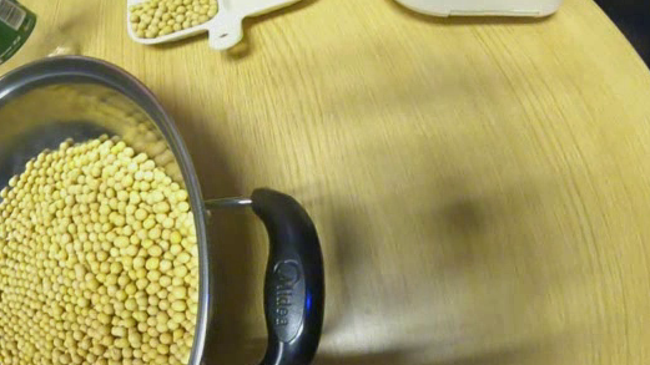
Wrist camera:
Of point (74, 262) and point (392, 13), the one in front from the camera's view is point (74, 262).
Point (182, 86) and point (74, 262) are 14.8 cm apart.
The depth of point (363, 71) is 22.8 cm.
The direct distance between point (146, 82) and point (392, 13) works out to 17.7 cm.
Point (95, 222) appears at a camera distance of 20.9 cm.
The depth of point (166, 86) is 24.9 cm.
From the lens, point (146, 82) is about 25.3 cm away.
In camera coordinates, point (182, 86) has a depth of 24.6 cm.
